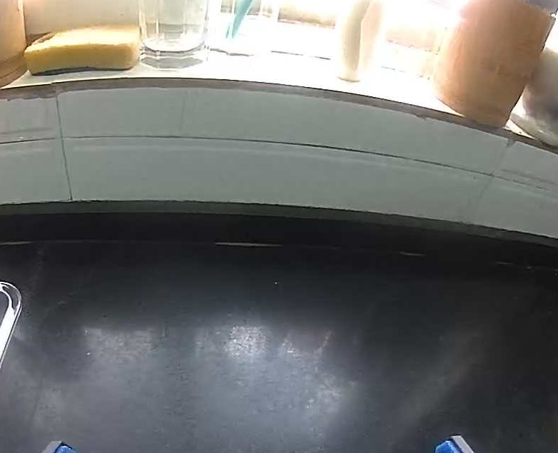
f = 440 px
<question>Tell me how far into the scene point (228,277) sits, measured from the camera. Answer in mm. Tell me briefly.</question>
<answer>It's roughly 421 mm from the lens.</answer>
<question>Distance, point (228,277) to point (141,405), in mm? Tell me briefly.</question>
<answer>Somewhere around 155 mm.</answer>
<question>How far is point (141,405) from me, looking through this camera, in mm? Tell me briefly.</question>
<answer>304 mm.</answer>
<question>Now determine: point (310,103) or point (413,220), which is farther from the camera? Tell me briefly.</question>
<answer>Point (413,220), by depth.</answer>
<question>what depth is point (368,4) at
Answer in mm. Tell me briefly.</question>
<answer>About 355 mm from the camera.</answer>
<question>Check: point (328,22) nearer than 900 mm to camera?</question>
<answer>Yes.</answer>
